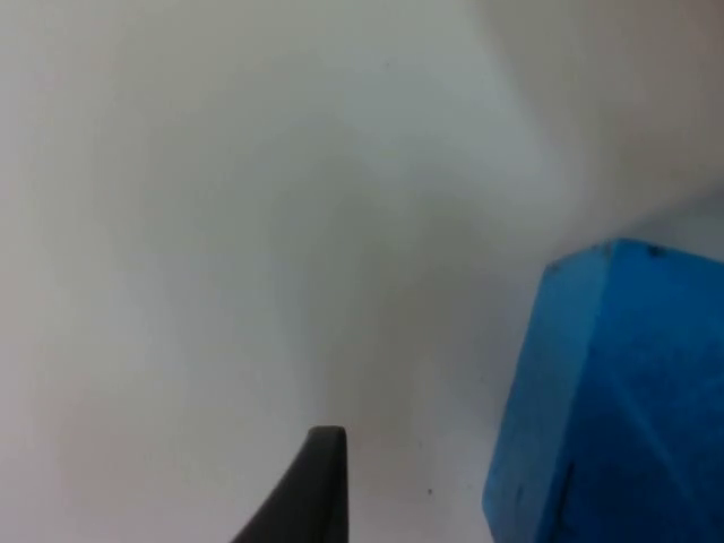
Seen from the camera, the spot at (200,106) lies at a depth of 14.8 centimeters.
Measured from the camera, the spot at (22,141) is 15.0 centimeters away.
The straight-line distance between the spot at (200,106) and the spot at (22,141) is 4.0 centimeters.
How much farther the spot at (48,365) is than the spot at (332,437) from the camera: 3.5 centimeters.
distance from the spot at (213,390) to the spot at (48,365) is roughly 3.6 centimeters
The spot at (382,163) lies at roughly 14.4 centimeters from the camera.
